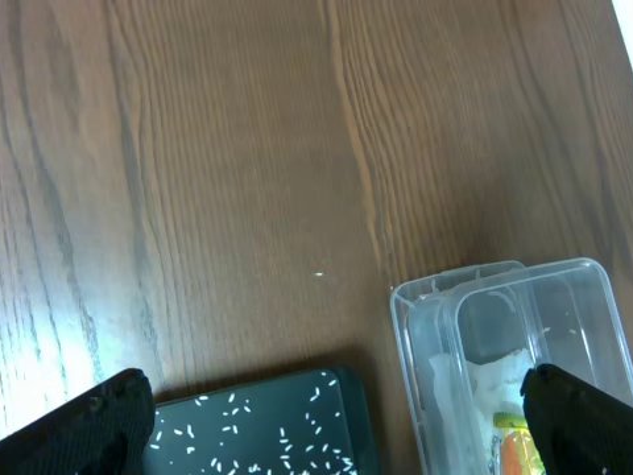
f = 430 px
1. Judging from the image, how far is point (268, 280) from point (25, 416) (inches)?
approx. 7.9 in
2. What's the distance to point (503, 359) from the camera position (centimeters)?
approx. 36.8 cm
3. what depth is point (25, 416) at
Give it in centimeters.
approx. 31.7 cm
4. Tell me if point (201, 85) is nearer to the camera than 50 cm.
yes
